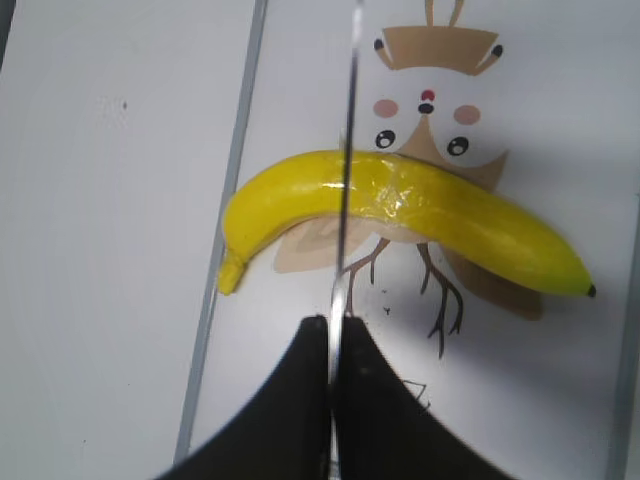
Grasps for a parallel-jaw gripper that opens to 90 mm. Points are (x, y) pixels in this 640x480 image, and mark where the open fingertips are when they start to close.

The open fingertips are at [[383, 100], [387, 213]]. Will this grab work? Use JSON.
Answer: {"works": false, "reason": "finger_hits_object"}

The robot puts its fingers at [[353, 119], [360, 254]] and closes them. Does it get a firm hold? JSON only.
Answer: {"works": true}

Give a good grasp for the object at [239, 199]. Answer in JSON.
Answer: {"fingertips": [[378, 130], [382, 250]]}

